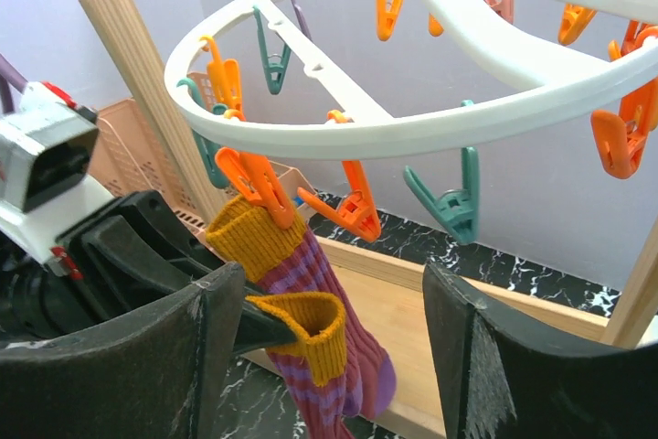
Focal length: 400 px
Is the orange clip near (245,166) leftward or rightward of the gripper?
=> Left.
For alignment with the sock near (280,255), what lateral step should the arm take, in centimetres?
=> Left 3.7 cm.
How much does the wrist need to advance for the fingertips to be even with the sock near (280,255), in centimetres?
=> 6.2 cm.
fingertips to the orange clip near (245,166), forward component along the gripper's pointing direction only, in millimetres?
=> 82 mm.
